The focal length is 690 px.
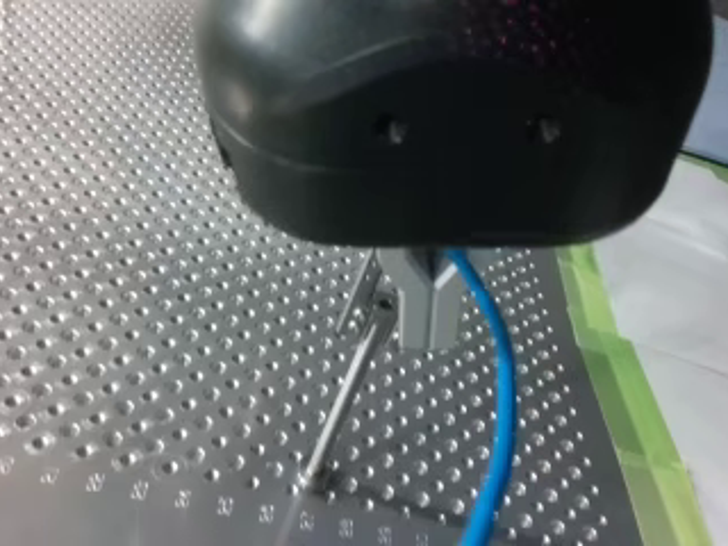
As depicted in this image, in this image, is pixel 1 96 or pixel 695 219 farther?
pixel 695 219

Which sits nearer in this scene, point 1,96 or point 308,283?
point 308,283

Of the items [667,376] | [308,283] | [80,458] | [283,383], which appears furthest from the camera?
[667,376]

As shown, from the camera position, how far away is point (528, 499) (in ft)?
1.265

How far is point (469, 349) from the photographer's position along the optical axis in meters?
0.472

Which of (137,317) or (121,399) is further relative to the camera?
(137,317)

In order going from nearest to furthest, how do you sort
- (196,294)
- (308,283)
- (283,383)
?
(283,383), (196,294), (308,283)

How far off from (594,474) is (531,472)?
45 mm

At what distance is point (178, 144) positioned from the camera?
1.831ft

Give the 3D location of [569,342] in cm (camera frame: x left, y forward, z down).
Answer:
(-15.4, 51.3, 5.2)

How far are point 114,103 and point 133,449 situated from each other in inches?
13.46

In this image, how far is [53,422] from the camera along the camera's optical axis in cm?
33.6

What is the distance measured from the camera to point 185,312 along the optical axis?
0.417 m

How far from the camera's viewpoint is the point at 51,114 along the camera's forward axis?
536mm

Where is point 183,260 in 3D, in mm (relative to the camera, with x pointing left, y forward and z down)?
(118, 453, -8)

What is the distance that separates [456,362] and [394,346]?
0.144 feet

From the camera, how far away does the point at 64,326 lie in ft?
1.255

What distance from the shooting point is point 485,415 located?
428 mm

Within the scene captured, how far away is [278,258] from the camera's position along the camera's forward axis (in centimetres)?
48.5

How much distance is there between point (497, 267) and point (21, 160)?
0.359m

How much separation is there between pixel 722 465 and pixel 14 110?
565 millimetres

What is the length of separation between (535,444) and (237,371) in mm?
186

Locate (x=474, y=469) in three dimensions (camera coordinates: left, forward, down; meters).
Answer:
(-0.063, 0.390, 0.112)
